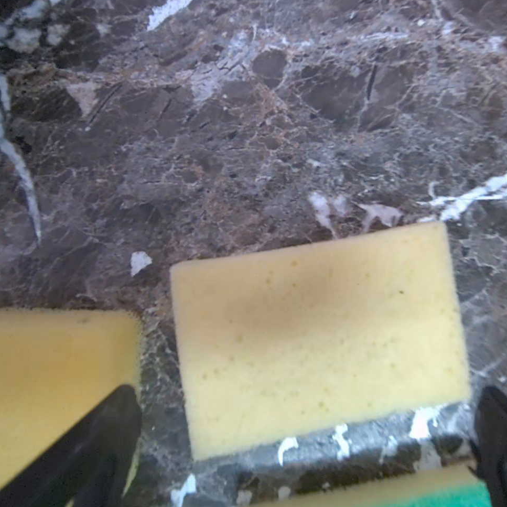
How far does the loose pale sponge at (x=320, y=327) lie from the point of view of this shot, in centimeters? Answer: 14.1
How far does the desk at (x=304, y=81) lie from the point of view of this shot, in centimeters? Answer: 16.7
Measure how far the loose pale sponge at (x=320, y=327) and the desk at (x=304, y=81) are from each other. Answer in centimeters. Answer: 10.4
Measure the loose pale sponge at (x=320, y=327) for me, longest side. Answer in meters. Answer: 0.113
